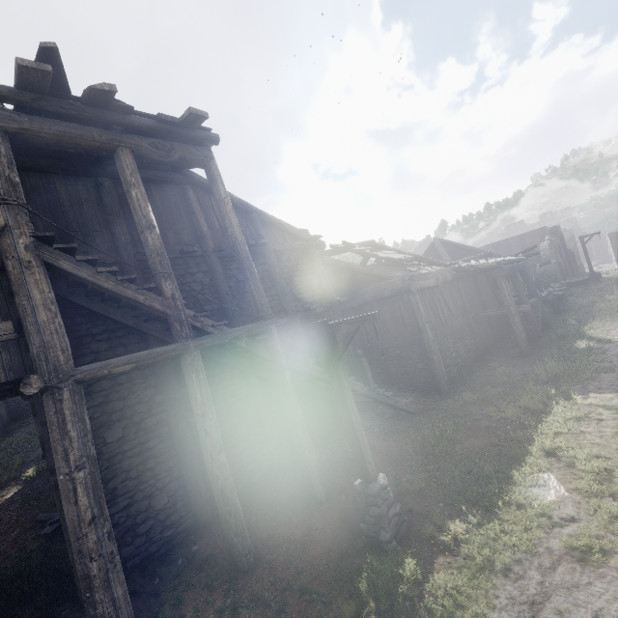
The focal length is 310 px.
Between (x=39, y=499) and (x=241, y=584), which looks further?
(x=39, y=499)

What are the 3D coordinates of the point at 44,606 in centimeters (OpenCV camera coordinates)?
(-571, 644, 668)

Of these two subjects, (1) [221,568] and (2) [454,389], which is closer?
(1) [221,568]

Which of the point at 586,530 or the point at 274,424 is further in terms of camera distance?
the point at 274,424

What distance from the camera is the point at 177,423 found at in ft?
27.4

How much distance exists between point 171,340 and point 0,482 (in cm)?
979

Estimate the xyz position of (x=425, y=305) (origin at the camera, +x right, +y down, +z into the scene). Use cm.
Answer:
(552, -16, 1465)

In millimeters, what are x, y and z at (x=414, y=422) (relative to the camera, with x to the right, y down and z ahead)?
(3967, 4257, 11594)

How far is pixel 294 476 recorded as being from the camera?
9.73 meters

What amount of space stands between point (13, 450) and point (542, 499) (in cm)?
1981

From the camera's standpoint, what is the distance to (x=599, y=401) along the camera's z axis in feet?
30.7

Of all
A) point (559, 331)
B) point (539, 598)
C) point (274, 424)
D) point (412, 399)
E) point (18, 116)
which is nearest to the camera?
point (539, 598)

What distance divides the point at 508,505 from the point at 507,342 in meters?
13.5

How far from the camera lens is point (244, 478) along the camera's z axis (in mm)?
9422

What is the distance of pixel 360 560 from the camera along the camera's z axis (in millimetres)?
5855

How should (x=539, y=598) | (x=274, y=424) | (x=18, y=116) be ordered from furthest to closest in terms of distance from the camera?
(x=274, y=424) → (x=18, y=116) → (x=539, y=598)

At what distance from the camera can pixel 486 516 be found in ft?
20.6

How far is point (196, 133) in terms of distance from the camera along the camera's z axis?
27.1 feet

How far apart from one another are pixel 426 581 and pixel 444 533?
98 cm

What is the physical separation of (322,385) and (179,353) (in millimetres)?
6165

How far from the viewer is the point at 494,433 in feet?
31.1

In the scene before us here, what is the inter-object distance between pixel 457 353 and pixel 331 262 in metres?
7.97

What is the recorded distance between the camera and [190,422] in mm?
8641
